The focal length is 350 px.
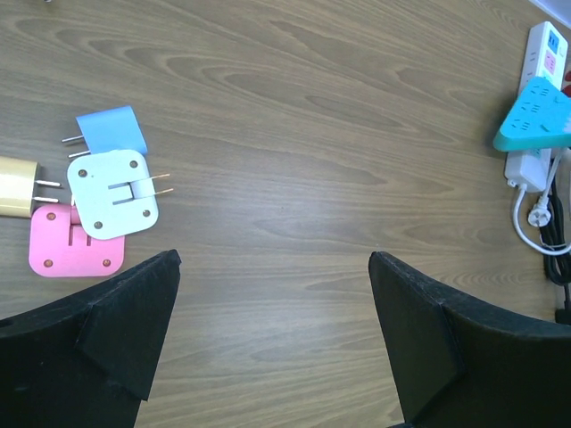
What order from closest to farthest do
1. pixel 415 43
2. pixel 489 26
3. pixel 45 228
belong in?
pixel 45 228
pixel 415 43
pixel 489 26

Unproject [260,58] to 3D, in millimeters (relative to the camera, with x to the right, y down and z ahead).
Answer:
(-29, -171, 370)

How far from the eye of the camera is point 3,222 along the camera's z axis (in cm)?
26.2

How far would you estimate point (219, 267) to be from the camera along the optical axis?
0.342 m

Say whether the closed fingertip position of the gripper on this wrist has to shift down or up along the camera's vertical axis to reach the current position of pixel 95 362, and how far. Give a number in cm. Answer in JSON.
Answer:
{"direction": "down", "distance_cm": 2.0}

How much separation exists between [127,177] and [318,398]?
309 millimetres

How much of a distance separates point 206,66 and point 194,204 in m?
0.137

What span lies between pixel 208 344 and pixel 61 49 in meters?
0.286

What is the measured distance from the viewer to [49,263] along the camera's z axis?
263 mm

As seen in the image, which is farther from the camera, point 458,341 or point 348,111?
point 348,111

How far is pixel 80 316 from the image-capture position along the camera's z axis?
8.1 cm

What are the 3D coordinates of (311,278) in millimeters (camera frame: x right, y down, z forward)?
(27, 67, 393)

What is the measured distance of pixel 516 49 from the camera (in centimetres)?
61.4

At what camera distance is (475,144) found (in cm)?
54.8

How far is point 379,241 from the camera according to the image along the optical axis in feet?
1.455

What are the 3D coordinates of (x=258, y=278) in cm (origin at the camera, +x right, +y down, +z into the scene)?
(-3.1, 6.2, 36.2)

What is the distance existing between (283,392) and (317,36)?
0.404m

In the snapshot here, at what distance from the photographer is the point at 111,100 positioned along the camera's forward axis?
300mm

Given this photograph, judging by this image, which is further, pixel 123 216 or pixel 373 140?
pixel 373 140

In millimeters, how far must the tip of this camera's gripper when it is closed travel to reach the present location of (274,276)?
226

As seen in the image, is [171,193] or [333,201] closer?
[171,193]

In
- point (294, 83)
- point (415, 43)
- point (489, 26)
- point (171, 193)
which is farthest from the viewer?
point (489, 26)

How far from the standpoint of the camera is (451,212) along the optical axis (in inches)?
20.23

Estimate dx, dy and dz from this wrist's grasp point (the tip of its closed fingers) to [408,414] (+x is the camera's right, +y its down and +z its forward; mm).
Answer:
(43, 44, -42)

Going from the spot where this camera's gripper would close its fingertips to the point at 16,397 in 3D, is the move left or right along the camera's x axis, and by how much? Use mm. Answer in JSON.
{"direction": "left", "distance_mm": 44}

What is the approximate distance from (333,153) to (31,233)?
0.991ft

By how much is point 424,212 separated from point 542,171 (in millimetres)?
271
